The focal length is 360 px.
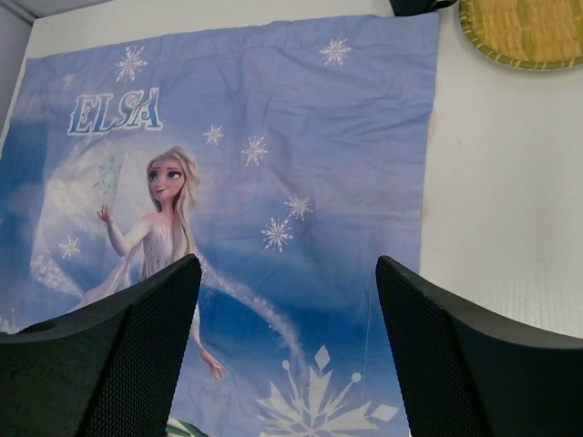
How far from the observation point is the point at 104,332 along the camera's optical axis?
75mm

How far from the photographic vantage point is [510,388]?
5.9 cm

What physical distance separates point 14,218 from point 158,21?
17.42 inches

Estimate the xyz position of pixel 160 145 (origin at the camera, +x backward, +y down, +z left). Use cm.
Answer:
(-54.7, -11.2, 20.3)

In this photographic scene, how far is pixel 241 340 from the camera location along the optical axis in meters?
0.426

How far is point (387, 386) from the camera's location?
0.366 m

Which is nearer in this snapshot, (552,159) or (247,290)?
(552,159)

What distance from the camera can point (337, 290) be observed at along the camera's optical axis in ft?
1.316

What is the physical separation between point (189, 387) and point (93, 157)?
40.9 cm

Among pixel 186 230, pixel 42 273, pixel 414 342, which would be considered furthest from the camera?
pixel 42 273

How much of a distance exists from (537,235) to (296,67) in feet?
1.153

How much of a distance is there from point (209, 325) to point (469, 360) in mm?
408

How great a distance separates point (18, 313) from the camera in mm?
586

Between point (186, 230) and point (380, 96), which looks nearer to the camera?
point (380, 96)

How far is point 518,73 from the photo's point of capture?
38.2 cm

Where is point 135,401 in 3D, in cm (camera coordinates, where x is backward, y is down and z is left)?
(-8.9, 4.6, 4.0)

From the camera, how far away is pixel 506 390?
0.196 ft
